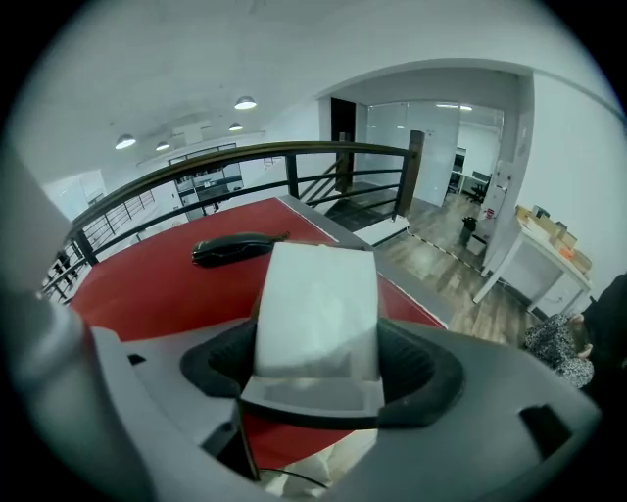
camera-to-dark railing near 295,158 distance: 827 mm
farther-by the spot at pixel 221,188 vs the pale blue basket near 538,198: no pale blue basket in this image
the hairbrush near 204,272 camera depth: can't see any hairbrush
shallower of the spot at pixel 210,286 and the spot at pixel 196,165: the spot at pixel 210,286
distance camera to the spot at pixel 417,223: 2159 mm
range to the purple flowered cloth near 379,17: can't see any purple flowered cloth
